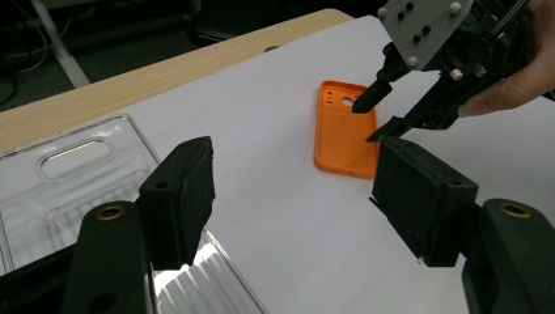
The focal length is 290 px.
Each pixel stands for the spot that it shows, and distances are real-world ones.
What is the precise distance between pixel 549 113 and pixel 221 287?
0.532 meters

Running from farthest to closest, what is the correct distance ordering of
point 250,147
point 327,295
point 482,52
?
point 250,147 → point 327,295 → point 482,52

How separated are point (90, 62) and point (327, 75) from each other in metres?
1.438

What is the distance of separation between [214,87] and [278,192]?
18.6 centimetres

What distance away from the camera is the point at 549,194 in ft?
1.069

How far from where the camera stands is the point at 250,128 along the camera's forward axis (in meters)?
0.343

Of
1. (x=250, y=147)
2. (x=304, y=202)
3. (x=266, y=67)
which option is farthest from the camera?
(x=266, y=67)

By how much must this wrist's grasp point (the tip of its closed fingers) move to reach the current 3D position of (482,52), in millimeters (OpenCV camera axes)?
(116, -66, 62)

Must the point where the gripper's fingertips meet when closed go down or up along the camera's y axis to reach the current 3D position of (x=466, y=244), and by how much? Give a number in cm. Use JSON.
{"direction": "down", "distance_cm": 2.0}

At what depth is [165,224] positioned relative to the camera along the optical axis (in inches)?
2.88

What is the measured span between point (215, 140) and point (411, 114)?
204 mm

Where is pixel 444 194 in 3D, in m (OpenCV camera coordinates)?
(0.042, 0.009, 0.072)

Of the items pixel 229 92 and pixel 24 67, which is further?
pixel 24 67

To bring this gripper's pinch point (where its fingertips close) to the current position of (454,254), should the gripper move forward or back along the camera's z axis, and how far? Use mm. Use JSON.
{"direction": "back", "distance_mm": 35}

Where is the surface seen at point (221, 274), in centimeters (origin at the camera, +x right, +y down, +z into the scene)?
(-4.5, 9.6, 23.2)

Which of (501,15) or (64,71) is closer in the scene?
(501,15)

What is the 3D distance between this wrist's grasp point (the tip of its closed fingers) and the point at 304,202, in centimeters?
18.0

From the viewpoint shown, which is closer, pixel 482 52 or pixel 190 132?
pixel 482 52

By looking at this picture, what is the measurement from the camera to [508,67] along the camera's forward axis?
191mm

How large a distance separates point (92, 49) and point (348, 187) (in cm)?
167.5

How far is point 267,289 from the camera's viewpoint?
0.748ft

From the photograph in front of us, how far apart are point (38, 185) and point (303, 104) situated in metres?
0.301

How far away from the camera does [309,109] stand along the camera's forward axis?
378mm

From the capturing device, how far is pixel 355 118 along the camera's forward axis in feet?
1.224

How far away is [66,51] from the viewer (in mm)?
1341

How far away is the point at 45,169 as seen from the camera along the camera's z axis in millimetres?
274

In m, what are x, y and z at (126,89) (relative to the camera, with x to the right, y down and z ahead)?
(-0.211, -0.095, 0.394)
